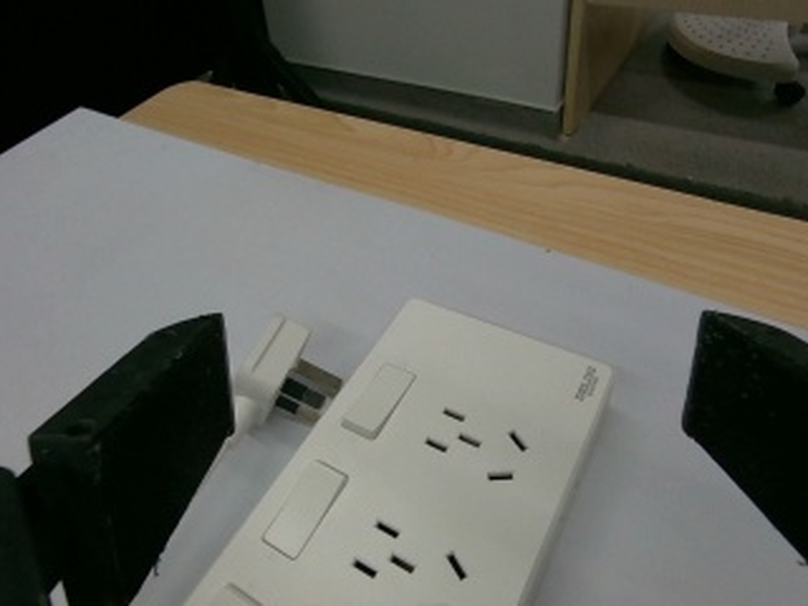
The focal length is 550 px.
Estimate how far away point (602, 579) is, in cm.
17.2
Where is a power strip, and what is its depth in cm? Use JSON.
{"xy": [410, 511], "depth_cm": 16.9}
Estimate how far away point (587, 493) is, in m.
0.19
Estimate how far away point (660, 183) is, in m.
1.26
